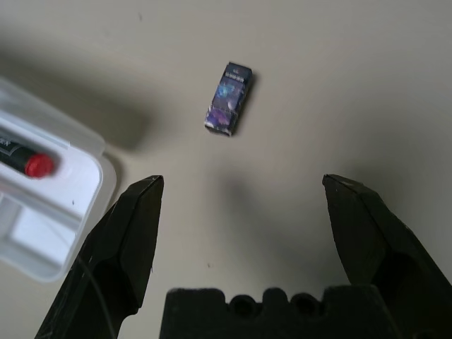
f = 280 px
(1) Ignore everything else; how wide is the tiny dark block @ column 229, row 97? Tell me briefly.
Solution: About 0.7 inches, judging by the image.
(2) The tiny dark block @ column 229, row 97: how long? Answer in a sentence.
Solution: It measures roughly 1.7 inches.
